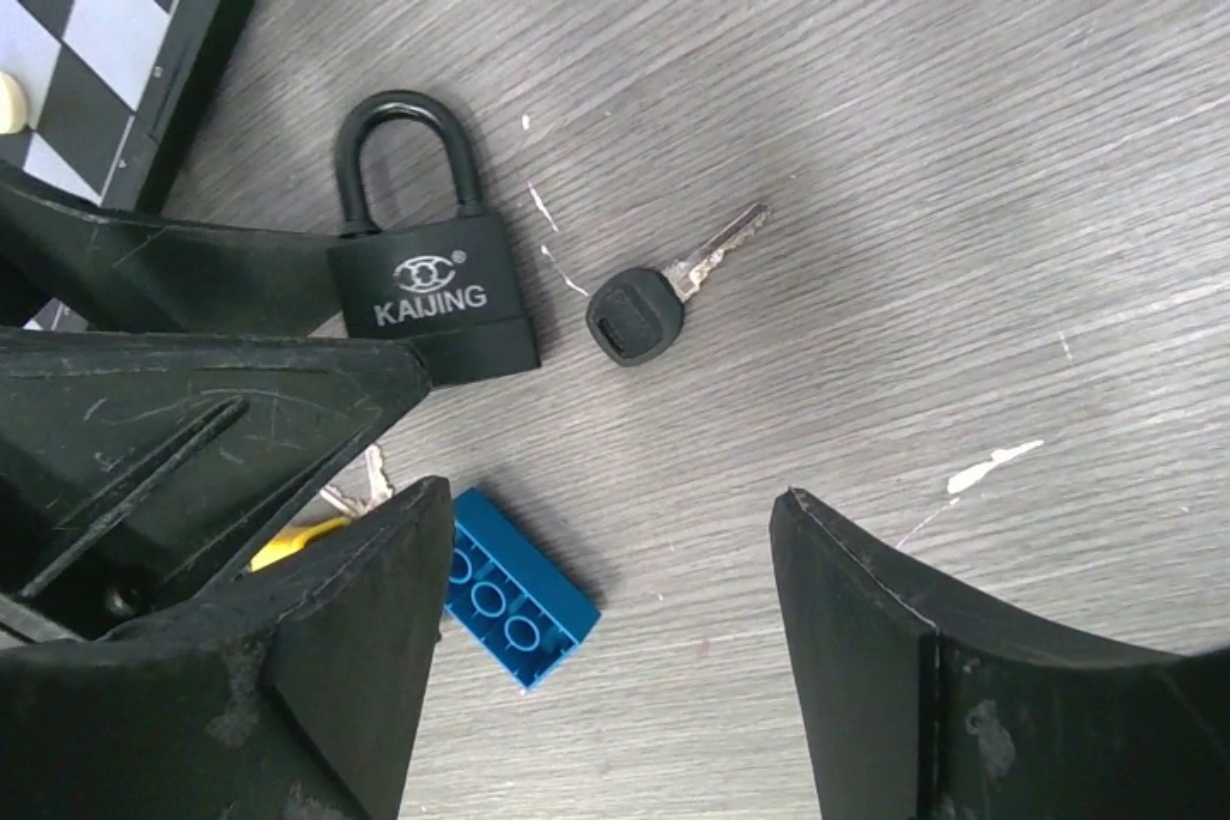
> The small black padlock @ (427, 286) and the blue brick @ (513, 598): which is further from the camera?
The blue brick
> What is the longest dimension of the small black padlock @ (427, 286)?
Approximately 92 millimeters
